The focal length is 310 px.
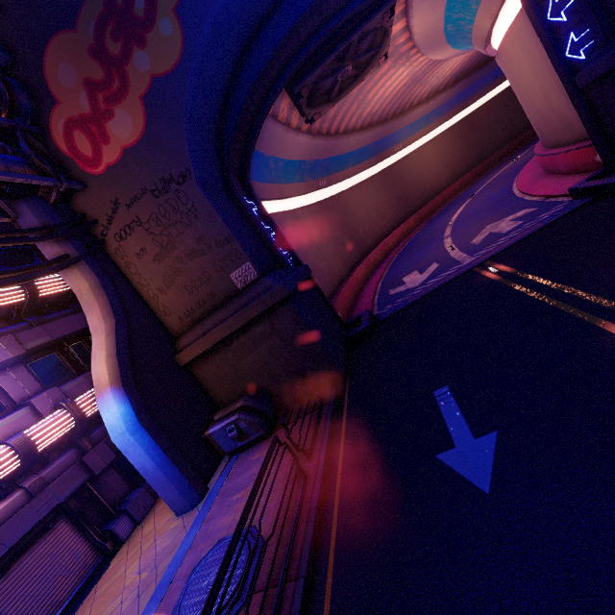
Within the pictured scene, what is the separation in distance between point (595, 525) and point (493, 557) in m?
1.19

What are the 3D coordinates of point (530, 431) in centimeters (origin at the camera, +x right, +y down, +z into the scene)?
(357, 199, 492)

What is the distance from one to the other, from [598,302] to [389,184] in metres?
32.8

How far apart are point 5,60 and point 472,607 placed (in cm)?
1786

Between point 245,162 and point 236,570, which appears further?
point 245,162

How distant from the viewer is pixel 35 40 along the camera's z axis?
1005 centimetres

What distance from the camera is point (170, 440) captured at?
9.66 metres

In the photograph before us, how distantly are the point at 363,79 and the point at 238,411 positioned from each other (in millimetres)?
19289

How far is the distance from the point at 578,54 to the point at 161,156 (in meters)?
15.1

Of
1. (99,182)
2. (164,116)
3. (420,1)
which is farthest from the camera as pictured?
(420,1)

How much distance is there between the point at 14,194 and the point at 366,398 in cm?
1243

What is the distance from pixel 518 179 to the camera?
22.9 metres

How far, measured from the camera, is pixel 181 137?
10.1 metres

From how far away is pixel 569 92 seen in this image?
1196cm

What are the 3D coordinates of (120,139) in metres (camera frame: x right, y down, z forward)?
(-6.35, -5.70, 10.45)

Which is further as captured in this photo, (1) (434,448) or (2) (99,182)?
(2) (99,182)

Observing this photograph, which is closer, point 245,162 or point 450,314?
point 450,314

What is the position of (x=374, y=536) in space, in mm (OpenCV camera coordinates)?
(1085, 3724, 4996)

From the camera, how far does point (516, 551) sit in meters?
3.70

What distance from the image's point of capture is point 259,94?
13.0 m

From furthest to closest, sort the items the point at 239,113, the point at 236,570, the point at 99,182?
the point at 239,113 > the point at 99,182 > the point at 236,570

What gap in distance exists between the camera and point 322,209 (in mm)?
25938

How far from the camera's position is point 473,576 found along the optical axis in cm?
374
